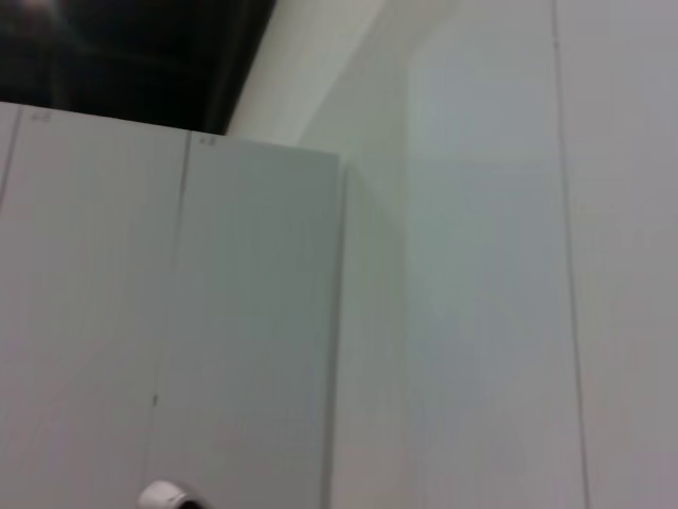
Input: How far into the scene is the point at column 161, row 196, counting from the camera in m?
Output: About 1.54 m
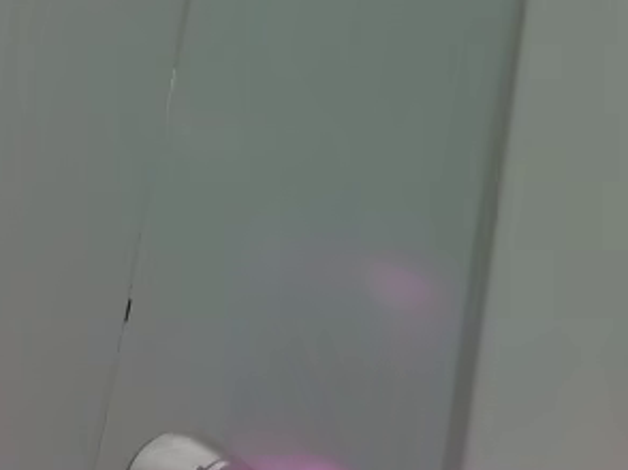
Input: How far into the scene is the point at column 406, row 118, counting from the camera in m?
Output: About 1.52 m
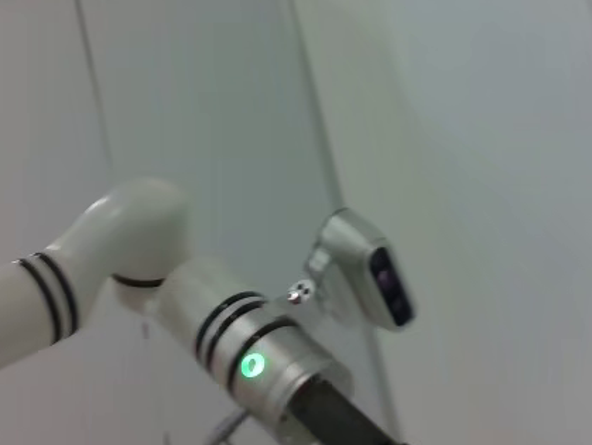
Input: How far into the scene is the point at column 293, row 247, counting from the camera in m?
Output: About 1.58 m
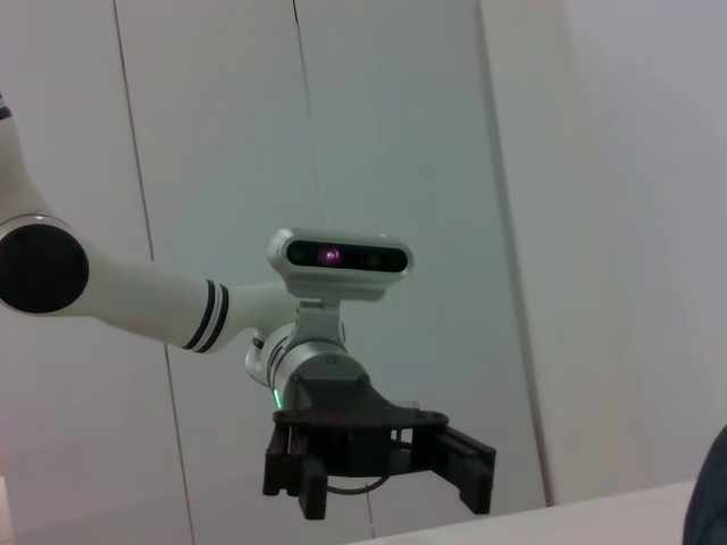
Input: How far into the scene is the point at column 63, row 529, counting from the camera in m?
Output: About 1.38 m
